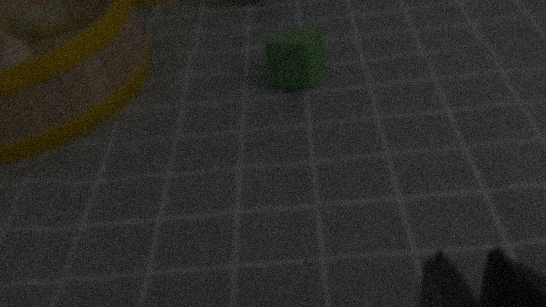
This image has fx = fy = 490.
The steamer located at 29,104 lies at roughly thirty-four centimetres from the camera.
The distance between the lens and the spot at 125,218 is thirty-one centimetres.
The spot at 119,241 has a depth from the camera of twenty-nine centimetres.
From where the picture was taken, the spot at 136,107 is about forty centimetres away.
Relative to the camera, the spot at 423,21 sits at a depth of forty-four centimetres.
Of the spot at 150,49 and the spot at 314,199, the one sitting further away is the spot at 150,49.
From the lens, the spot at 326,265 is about twenty-six centimetres away.
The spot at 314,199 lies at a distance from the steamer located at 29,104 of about twenty-one centimetres.
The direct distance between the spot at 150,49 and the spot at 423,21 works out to twenty-five centimetres.
